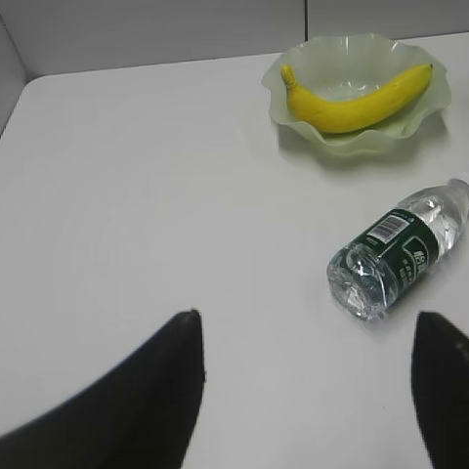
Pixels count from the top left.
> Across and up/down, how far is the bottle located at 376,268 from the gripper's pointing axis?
right by 57 mm, then down by 92 mm
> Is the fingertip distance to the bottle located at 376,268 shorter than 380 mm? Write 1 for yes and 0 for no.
1
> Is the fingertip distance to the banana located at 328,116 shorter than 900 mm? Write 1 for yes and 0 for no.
1
